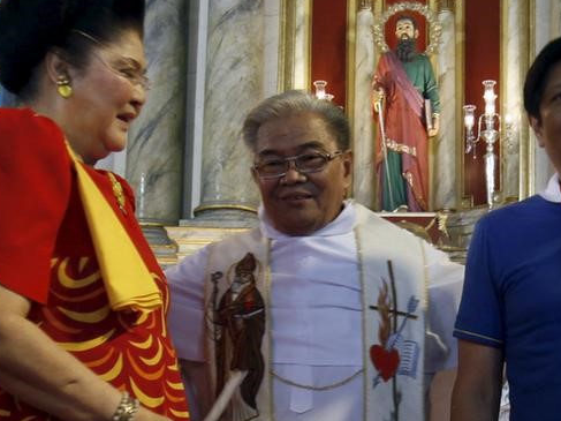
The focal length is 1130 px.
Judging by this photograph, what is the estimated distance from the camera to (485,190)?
979 centimetres

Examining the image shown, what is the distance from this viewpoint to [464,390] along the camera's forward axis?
229 cm

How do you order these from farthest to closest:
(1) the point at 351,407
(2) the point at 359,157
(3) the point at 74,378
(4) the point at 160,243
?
(2) the point at 359,157
(4) the point at 160,243
(1) the point at 351,407
(3) the point at 74,378

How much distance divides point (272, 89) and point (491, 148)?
1.94m

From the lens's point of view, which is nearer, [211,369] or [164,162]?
[211,369]

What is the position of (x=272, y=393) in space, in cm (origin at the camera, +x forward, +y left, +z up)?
(265, 2, -43)

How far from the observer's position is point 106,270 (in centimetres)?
192

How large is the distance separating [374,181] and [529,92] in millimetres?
7551

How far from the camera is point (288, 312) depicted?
2702mm

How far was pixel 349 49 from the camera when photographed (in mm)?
10366

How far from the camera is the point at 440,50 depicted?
10292 mm

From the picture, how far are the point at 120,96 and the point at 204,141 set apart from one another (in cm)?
662

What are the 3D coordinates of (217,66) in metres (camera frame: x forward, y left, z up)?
(8.72, 0.49, 1.11)

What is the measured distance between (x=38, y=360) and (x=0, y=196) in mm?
274

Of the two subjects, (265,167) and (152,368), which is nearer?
(152,368)

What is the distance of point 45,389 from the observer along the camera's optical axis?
1803 millimetres

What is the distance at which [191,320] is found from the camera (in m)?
2.79

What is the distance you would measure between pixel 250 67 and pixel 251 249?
6067 millimetres

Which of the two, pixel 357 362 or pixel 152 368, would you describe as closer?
pixel 152 368

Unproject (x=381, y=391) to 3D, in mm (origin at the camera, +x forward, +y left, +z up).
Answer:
(2652, -239, -426)

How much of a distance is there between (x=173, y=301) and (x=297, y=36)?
7.51m

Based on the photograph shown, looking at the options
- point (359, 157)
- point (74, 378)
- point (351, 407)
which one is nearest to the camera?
point (74, 378)

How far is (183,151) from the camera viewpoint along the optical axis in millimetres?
9015
